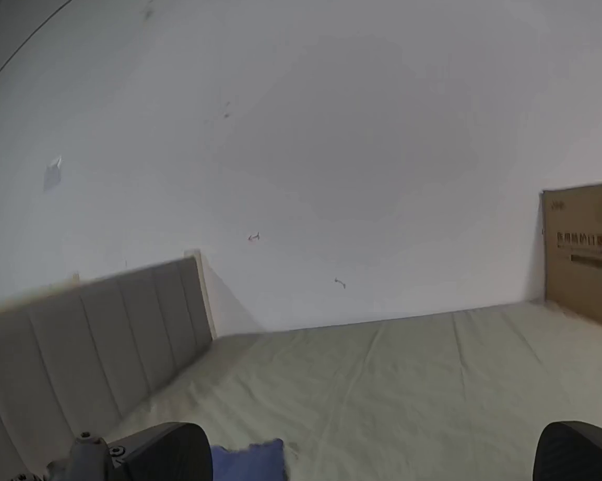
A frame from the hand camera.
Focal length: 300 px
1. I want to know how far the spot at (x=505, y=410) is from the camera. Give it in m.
0.404 m
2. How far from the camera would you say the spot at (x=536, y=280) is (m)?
1.014 m
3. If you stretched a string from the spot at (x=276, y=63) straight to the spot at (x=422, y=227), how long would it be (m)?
0.964 m
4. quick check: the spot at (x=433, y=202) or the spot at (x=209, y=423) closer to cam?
The spot at (x=209, y=423)
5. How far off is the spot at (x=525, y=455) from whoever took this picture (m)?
0.277 m
